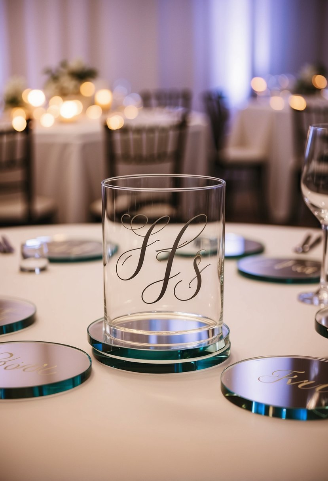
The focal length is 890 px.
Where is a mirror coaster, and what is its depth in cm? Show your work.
Pixel: (156, 356)
Edges: (92, 349), (227, 357)
Size in the image = √((227 − 92)² + (357 − 349)²) = 135 px
True size ≈ 10.4 cm
Distance from the camera = focal length × true size ÷ size in the image = 890 × 10.4 ÷ 135 = 68.6 cm
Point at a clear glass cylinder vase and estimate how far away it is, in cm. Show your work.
Pixel: (162, 260)
Edges: (162, 349), (164, 175)
Size in the image = √((164 − 162)² + (349 − 175)²) = 174 px
True size ≈ 13.2 cm
Distance from the camera = focal length × true size ÷ size in the image = 890 × 13.2 ÷ 174 = 67.5 cm
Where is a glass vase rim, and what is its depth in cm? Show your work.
Pixel: (179, 189)
Edges: (101, 182), (224, 182)
Size in the image = 224 − 101 = 123 px
True size ≈ 9.5 cm
Distance from the camera = focal length × true size ÷ size in the image = 890 × 9.5 ÷ 123 = 68.7 cm
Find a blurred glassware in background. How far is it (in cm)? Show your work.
Pixel: (33, 256)
Edges: (33, 271), (35, 239)
Size in the image = √((35 − 33)² + (271 − 239)²) = 32 px
True size ≈ 3.6 cm
Distance from the camera = focal length × true size ÷ size in the image = 890 × 3.6 ÷ 32 = 100.1 cm
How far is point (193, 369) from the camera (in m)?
0.682
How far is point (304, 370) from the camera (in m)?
0.669
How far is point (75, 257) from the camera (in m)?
0.997
